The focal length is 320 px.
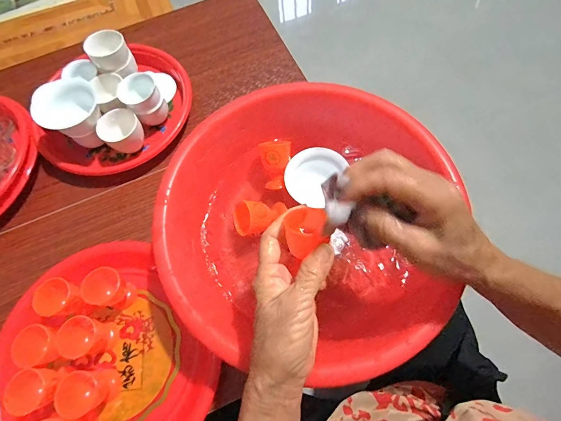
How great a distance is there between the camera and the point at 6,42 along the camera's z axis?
25.16 inches

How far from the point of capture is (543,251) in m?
1.369

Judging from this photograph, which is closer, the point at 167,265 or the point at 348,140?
the point at 167,265

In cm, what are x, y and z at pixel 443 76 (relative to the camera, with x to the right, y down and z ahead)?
(72.1, -59.1, 140.3)

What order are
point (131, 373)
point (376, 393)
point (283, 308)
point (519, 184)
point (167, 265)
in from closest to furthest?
point (283, 308) < point (167, 265) < point (131, 373) < point (376, 393) < point (519, 184)

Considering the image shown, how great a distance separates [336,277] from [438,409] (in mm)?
205

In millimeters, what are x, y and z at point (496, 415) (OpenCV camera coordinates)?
(193, 183, 284)

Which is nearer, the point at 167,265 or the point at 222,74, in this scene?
the point at 167,265

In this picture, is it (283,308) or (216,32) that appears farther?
(216,32)

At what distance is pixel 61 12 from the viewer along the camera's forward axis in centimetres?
66.7

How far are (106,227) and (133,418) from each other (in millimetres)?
245

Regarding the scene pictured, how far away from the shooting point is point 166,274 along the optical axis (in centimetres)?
31.2

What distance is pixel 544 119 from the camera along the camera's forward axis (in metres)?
1.199

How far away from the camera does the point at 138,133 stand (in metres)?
0.473

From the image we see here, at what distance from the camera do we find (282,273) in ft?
0.873

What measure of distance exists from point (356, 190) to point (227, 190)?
232 mm

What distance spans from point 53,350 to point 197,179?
0.766 feet

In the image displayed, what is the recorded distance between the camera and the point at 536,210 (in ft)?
4.402

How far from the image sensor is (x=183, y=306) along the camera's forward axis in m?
0.302

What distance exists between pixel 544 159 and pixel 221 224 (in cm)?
136.5

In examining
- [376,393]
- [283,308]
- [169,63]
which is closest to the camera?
[283,308]

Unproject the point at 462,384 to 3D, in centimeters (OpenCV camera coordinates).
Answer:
(26.6, 25.3, 46.4)

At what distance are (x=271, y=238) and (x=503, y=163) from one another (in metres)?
1.559
